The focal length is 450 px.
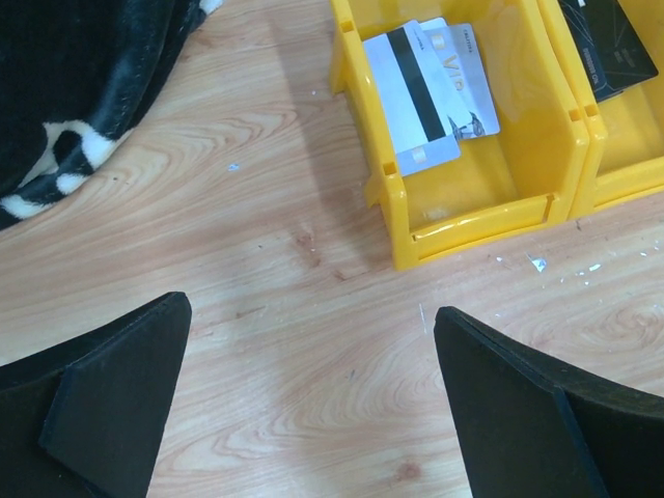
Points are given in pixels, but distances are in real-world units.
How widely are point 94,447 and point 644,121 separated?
1.334 ft

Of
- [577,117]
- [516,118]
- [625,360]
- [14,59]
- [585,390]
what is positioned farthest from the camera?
[625,360]

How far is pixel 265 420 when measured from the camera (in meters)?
0.302

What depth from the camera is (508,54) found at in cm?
29.4

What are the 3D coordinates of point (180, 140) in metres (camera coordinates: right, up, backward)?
(-0.113, 0.080, -0.325)

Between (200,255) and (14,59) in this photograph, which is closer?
(14,59)

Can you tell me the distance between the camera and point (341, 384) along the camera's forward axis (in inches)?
12.17

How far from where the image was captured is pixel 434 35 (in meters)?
0.324

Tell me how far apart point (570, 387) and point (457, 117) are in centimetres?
25.9

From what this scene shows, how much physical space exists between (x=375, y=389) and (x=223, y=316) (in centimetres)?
11.7

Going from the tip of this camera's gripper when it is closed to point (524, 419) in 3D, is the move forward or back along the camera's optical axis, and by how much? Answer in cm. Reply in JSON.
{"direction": "back", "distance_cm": 5.9}

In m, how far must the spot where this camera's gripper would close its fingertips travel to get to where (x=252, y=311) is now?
0.171

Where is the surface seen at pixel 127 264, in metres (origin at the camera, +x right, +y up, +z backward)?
(-0.146, -0.011, -0.310)

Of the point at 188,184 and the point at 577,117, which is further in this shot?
the point at 188,184

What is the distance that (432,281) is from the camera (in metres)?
0.323

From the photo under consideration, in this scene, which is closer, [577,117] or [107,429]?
[107,429]

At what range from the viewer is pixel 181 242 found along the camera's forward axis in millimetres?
315

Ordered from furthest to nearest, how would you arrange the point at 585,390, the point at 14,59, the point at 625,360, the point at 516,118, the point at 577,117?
the point at 625,360 > the point at 516,118 > the point at 577,117 > the point at 14,59 > the point at 585,390

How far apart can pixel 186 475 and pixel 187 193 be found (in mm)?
195

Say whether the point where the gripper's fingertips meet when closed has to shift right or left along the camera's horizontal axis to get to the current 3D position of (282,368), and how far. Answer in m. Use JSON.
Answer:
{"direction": "left", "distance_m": 0.025}

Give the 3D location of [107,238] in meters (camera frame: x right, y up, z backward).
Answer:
(-0.161, 0.008, -0.311)

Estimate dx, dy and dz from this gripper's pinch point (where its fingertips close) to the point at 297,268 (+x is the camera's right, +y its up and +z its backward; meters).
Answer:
(-0.016, 0.006, -0.169)

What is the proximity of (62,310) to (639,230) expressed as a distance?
1.378 feet

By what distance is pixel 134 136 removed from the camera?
0.323 meters

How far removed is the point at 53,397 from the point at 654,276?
0.383 m

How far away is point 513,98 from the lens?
30.2 cm

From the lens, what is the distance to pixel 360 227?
325 millimetres
